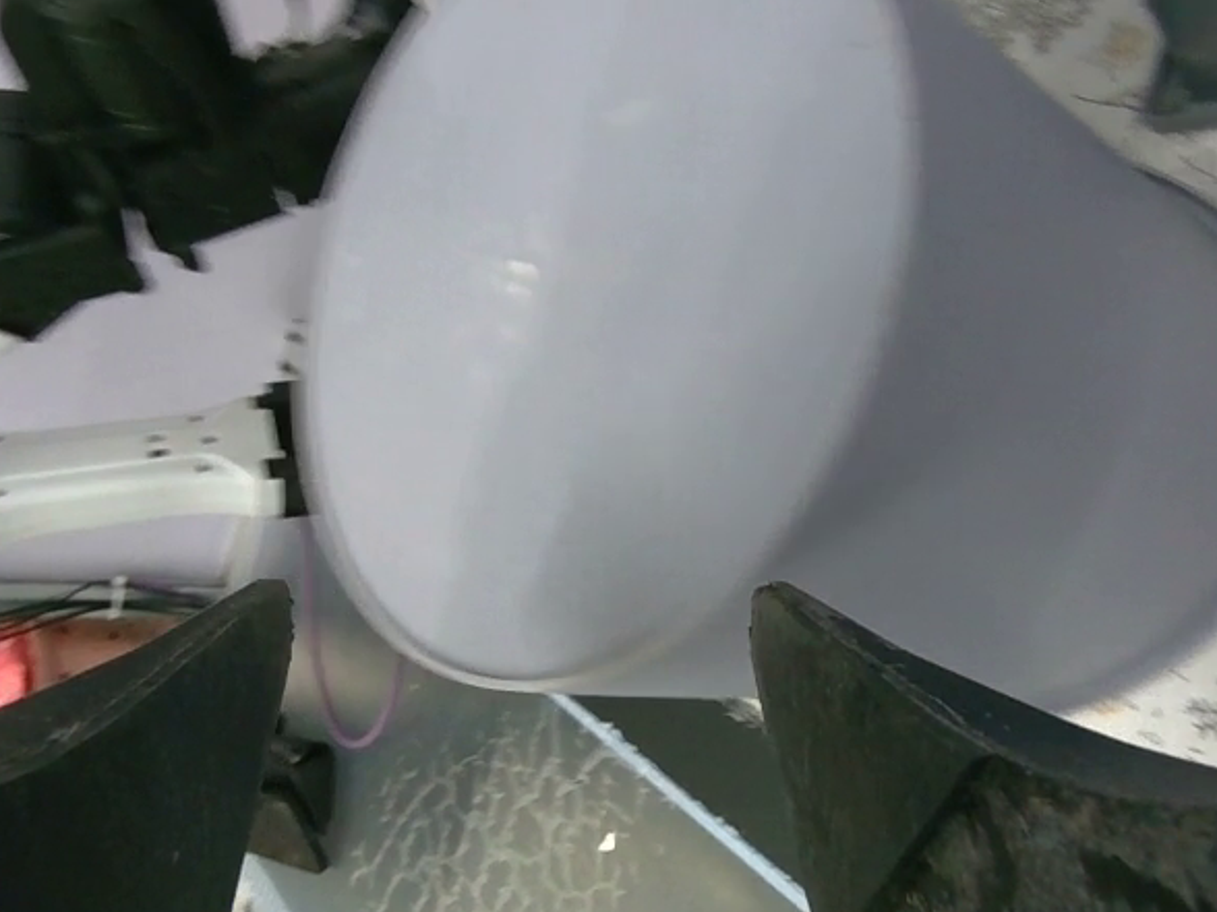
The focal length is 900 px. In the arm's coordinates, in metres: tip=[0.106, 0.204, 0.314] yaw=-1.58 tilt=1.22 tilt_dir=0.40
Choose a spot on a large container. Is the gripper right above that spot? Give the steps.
Large container: at (775, 319)
Going straight down, the gripper lands at: (651, 604)
Offset right in the image ≈ 0.031 m
Offset up in the image ≈ 0.048 m
Image right, in the arm's axes = (cos(yaw), sin(yaw)) = (cos(-1.58), sin(-1.58)) = (-0.009, -1.000)
Image up, in the arm's axes = (-sin(yaw), cos(yaw)) = (1.000, -0.009)
Move = offset right × image right + offset up × image up = 0.031 × (-0.009, -1.000) + 0.048 × (1.000, -0.009) = (0.048, -0.031) m
Goal = tip + move = (0.106, 0.204) + (0.048, -0.031) = (0.154, 0.173) m
Length of the move = √(0.048² + (-0.031)²) = 0.057 m
Lined up (within 0.02 m)? 0.057 ≥ 0.02, so no
